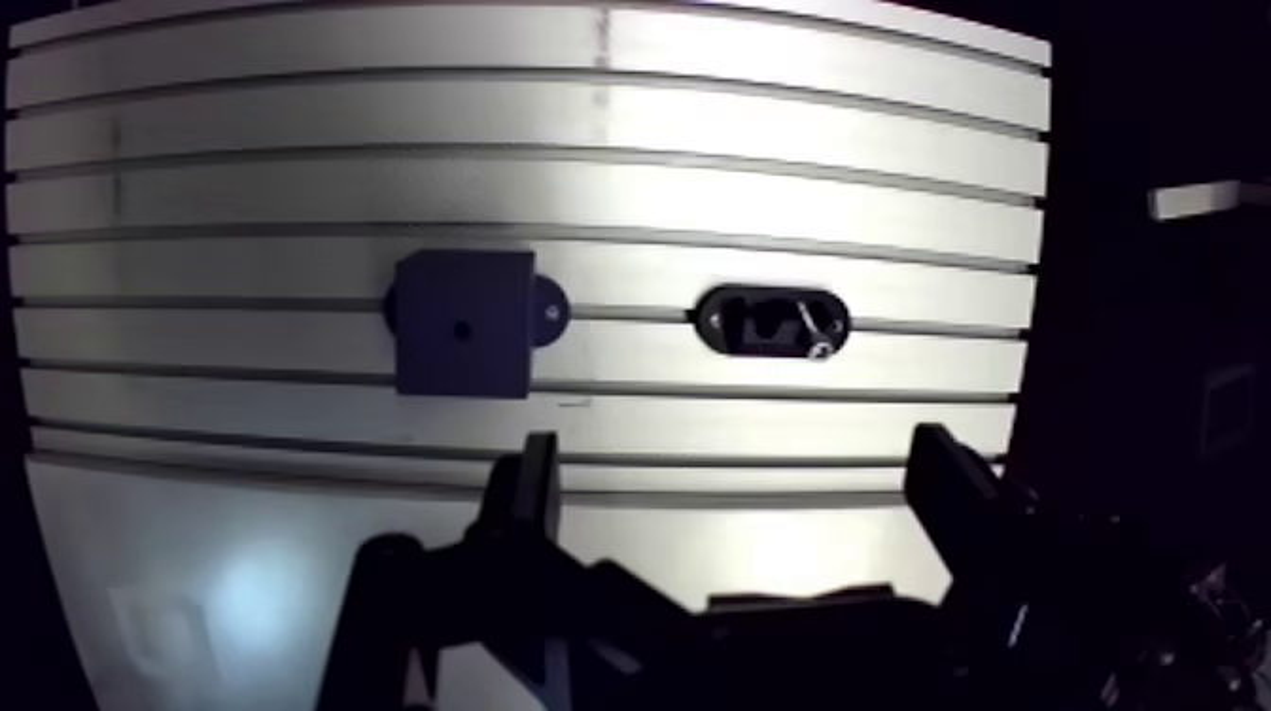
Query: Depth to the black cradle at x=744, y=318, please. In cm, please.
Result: 44.7 cm
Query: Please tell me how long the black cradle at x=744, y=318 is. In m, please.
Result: 0.108 m
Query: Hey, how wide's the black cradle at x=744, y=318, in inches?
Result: 1.8 in
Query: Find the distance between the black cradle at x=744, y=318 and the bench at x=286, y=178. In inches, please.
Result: 12.1 in
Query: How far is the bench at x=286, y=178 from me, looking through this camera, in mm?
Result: 429 mm
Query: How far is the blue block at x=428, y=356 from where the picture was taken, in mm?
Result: 393 mm
